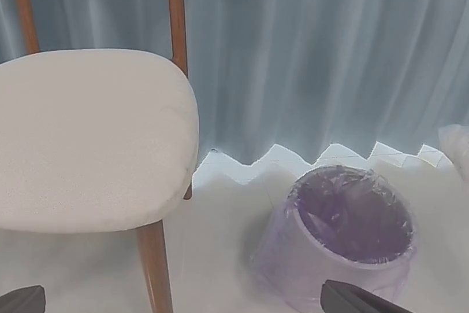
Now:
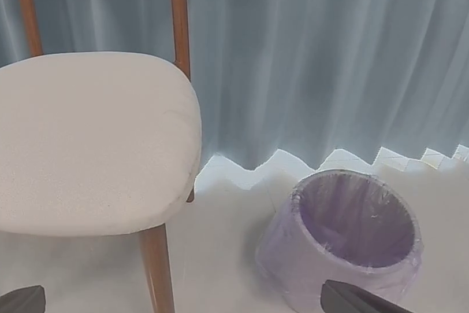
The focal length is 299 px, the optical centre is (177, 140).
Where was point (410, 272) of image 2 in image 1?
[406, 268]
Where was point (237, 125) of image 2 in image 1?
[234, 121]
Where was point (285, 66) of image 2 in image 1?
[281, 63]
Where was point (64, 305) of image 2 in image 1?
[62, 303]
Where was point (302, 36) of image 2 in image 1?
[299, 32]
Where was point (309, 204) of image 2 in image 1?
[306, 200]
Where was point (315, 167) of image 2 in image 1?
[311, 162]
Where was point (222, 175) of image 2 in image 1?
[220, 171]
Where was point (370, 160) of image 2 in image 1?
[366, 155]
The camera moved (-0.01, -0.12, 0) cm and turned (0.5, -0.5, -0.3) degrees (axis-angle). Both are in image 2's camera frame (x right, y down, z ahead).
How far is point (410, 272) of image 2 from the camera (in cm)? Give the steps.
Match in image 1: (406, 268)
Lens distortion: too large to triangulate
Estimated depth ≈ 36.1 cm
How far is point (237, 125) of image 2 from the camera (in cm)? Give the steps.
Match in image 1: (234, 121)
Lens distortion: small
Corrected for the turn = (234, 121) rotated by (-0.5, 0.5, 0.3) degrees = (237, 124)
Disparity in y = 124 - 125 = -1 px, too small to triangulate
Estimated depth ≈ 79.4 cm
